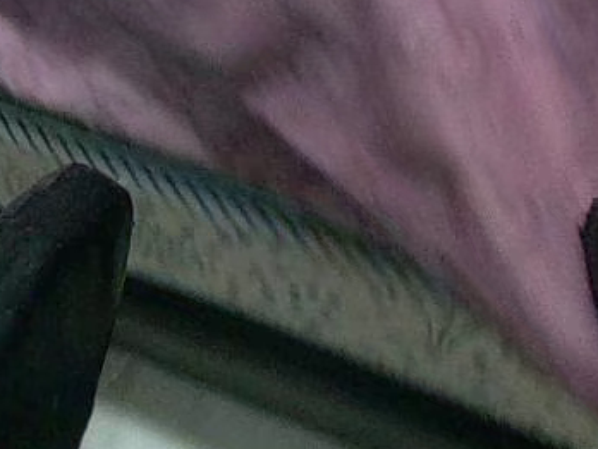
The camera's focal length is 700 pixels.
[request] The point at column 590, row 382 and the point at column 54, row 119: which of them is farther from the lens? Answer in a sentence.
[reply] It would be the point at column 54, row 119.
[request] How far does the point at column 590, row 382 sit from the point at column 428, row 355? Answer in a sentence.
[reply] The distance is about 16.0 centimeters.
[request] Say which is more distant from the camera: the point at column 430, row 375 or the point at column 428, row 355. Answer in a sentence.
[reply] It would be the point at column 430, row 375.
